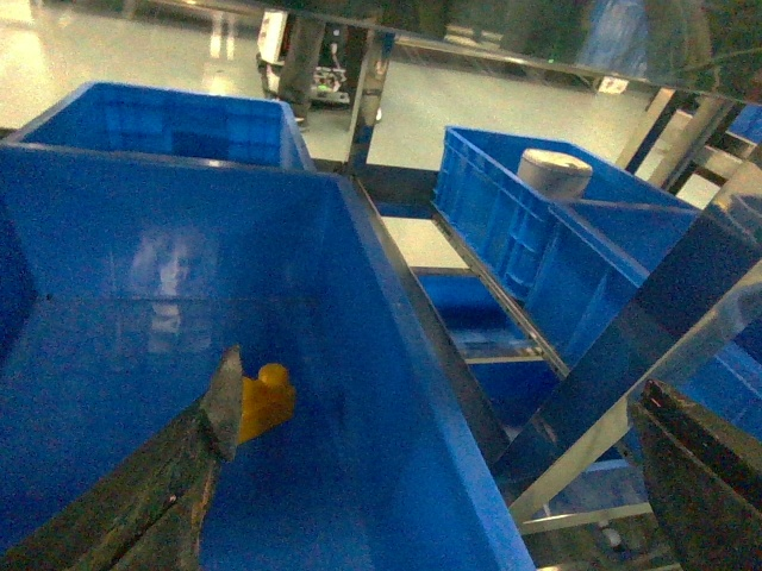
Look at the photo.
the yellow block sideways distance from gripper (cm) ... left by 11.7
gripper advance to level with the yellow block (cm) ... 24.2
